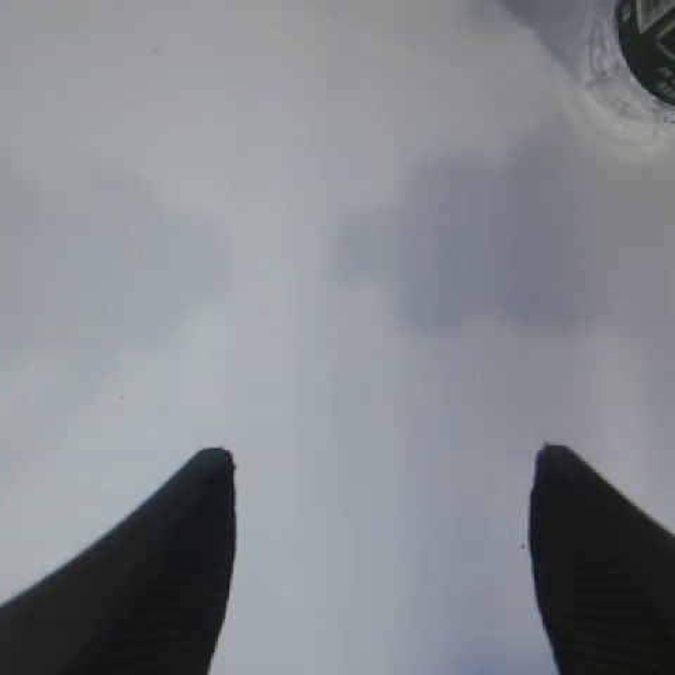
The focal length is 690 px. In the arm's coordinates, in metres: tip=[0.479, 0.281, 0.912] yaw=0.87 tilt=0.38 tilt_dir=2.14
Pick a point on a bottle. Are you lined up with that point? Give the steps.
Bottle: pixel (670, 62)
Where the gripper would land: (336, 397)
Error right in the image: about 0.101 m
Error up in the image: about 0.111 m
Image right, in the arm's axes = (cos(yaw), sin(yaw)) = (cos(0.87), sin(0.87)) = (0.645, 0.764)
Image up, in the arm's axes = (-sin(yaw), cos(yaw)) = (-0.764, 0.645)
Move = error right * image right + error up * image up = 0.101 * (0.645, 0.764) + 0.111 * (-0.764, 0.645) = (-0.020, 0.149) m
New position = tip + move = (0.479, 0.281) + (-0.020, 0.149) = (0.459, 0.430) m
Distance to move = sqrt((-0.020)^2 + 0.149^2) = 0.150 m
Lined up (within 0.02 m)? 0.150 >= 0.02, so no
